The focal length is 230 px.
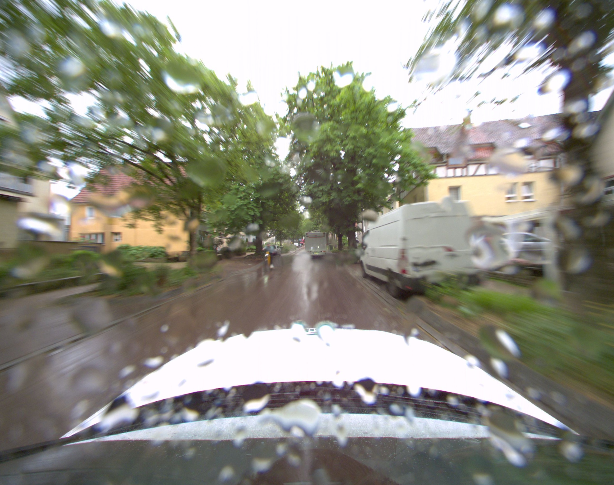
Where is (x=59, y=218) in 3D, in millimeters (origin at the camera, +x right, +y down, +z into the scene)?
(-14784, -1304, 13504)

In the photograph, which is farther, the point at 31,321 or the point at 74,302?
the point at 74,302

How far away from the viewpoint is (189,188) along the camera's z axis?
932cm

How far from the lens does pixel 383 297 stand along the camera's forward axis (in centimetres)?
636

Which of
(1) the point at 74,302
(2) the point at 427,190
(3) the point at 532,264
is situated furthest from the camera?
(2) the point at 427,190

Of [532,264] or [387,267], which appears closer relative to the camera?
[387,267]

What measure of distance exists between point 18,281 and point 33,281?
671 millimetres

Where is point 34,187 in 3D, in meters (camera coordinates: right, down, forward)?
(-15.92, -3.03, 13.21)

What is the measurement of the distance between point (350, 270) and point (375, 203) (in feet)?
38.7

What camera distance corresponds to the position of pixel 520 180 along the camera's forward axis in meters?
15.6

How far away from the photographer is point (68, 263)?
979 centimetres

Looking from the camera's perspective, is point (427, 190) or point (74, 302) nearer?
point (74, 302)

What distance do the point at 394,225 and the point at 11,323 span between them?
8.53 m

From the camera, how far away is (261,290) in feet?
25.0

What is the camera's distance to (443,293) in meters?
4.84

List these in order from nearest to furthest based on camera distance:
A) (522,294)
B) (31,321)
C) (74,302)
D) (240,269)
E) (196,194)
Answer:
1. (522,294)
2. (31,321)
3. (74,302)
4. (196,194)
5. (240,269)

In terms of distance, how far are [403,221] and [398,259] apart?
938 millimetres

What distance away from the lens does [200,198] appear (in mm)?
11464

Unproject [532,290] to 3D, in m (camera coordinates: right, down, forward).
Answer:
(3.49, 0.77, 3.62)

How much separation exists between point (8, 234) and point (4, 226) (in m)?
0.32

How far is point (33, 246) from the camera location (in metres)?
10.2

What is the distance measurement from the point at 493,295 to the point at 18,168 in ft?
41.9

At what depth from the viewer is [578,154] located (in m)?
2.80
